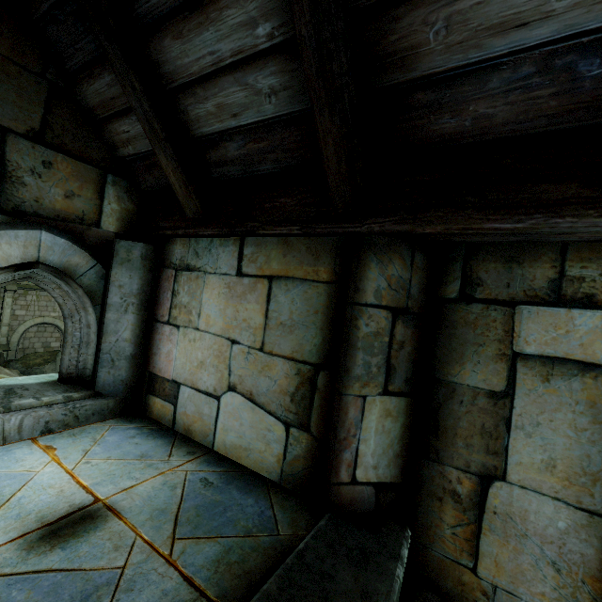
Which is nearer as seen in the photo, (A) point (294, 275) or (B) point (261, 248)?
(A) point (294, 275)

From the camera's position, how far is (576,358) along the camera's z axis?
1.33 m

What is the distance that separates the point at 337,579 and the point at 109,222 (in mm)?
2768

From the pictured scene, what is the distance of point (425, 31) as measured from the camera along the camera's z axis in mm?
1129

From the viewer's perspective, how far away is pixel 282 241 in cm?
190

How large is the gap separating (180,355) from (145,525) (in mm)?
1166

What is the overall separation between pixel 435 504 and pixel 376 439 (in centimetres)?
45

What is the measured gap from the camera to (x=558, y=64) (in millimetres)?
1037

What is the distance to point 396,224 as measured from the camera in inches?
57.7

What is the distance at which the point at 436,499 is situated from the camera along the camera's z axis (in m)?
1.57

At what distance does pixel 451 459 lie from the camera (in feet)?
5.09

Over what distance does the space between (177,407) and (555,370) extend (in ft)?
7.69

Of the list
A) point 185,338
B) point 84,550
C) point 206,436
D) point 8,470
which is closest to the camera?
point 84,550

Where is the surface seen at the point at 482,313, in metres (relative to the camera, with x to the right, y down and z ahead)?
(0.92, 0.06, 1.53)

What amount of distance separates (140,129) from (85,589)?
247 centimetres

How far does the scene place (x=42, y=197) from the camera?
210 cm

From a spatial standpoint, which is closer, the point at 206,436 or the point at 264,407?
the point at 264,407

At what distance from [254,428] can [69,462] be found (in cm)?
105

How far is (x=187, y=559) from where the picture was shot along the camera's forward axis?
1196mm

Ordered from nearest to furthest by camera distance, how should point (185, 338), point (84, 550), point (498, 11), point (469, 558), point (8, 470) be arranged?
point (498, 11), point (84, 550), point (469, 558), point (8, 470), point (185, 338)

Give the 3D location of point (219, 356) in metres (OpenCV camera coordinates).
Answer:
(-0.57, 0.38, 2.10)

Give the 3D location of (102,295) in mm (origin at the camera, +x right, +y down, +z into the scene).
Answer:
(-1619, -42, 2449)

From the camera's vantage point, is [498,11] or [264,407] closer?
[498,11]
